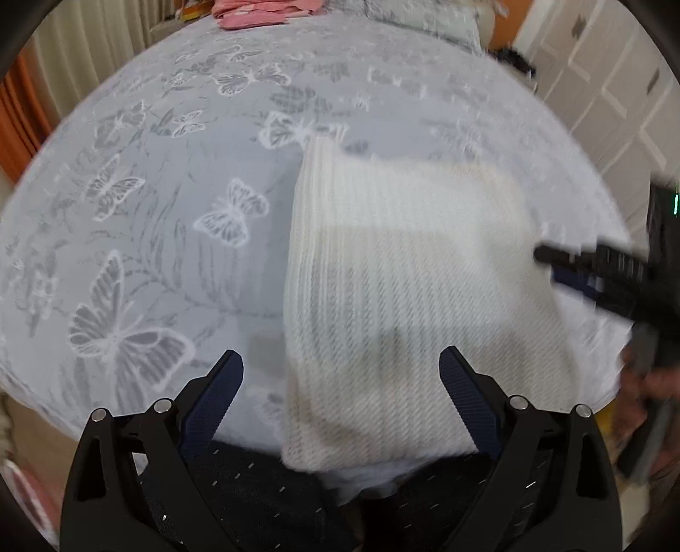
(1) From where this photo was taken, how far away is point x=120, y=264?
[a] 5 in [b] 7 in
Solution: [b]
(2) Give the depth of point x=343, y=285 relative to the camera.
[a] 14 in [b] 23 in [c] 6 in [d] 9 in
Solution: [c]
(3) What's the depth of point x=287, y=463 in this frame?
[a] 3 in [b] 2 in [c] 1 in [d] 5 in
Solution: [d]
(4) For point x=268, y=384 and point x=485, y=100, which is farther from the camera?
[a] point x=485, y=100 [b] point x=268, y=384
Solution: [a]
